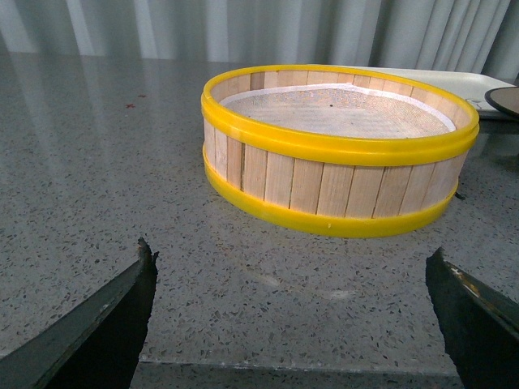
> Which way should the end effector shift to line up with the yellow-rimmed wooden steamer basket at (x=325, y=184), left or right? Return JSON.
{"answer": "right"}
> What's the approach-axis offset to the yellow-rimmed wooden steamer basket at (x=325, y=184) from the fingertips in m? No need to be exact. Return JSON.
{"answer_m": 0.10}
